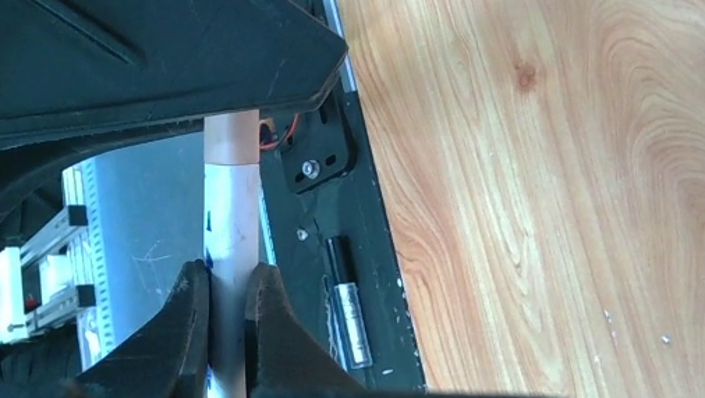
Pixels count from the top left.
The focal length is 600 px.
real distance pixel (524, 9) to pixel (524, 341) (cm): 17.7
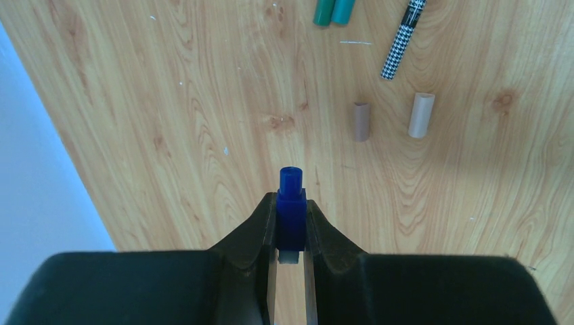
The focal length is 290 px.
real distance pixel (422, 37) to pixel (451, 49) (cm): 2.0
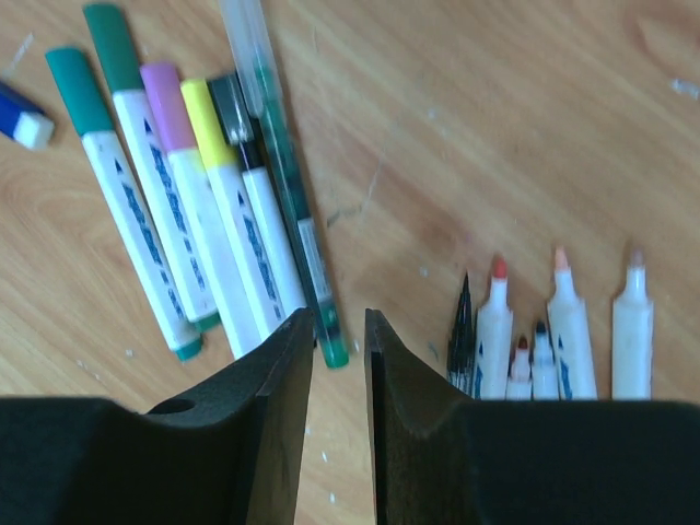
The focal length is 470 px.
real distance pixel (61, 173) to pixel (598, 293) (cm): 21.1
